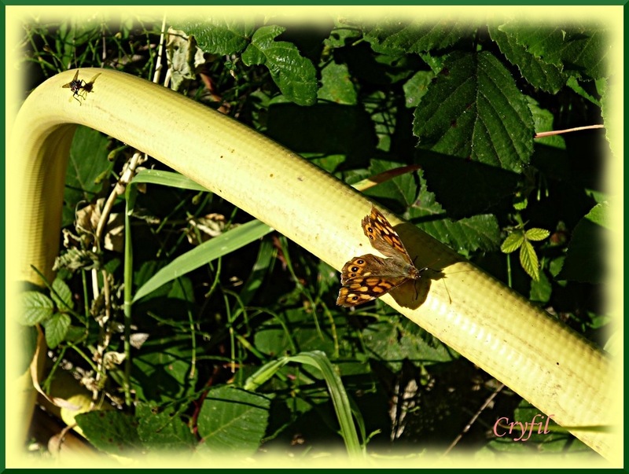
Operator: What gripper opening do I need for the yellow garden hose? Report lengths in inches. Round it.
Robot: 1 in.
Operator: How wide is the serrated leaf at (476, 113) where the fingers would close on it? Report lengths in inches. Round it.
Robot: 2 in.
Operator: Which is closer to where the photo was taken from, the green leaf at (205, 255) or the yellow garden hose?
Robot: The yellow garden hose.
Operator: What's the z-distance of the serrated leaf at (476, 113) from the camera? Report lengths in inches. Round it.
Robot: 17 in.
